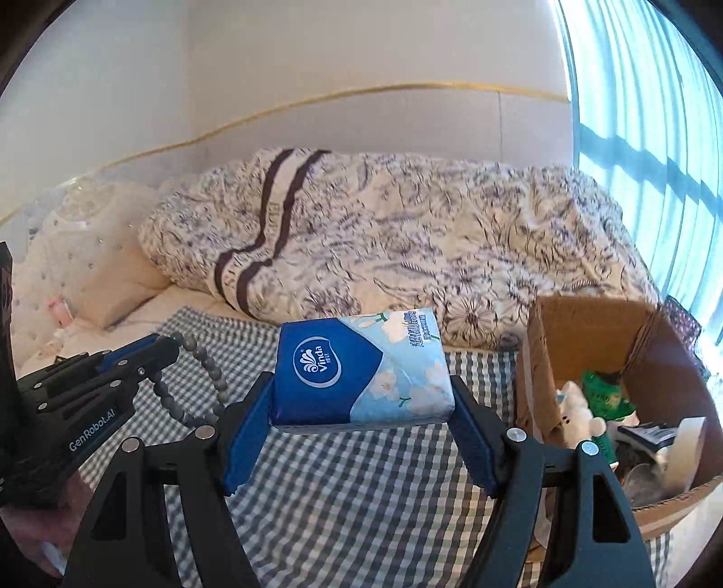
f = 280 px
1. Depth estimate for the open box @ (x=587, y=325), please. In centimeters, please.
27.9 centimeters.
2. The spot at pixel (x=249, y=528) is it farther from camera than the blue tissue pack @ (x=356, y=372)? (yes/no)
Yes.
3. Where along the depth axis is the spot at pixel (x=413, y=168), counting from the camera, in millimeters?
710 millimeters.
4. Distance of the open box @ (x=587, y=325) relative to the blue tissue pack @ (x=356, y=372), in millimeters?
347 millimeters.
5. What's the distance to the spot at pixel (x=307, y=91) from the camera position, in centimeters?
102.4 centimeters.
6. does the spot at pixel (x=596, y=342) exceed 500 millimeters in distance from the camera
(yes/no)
No.
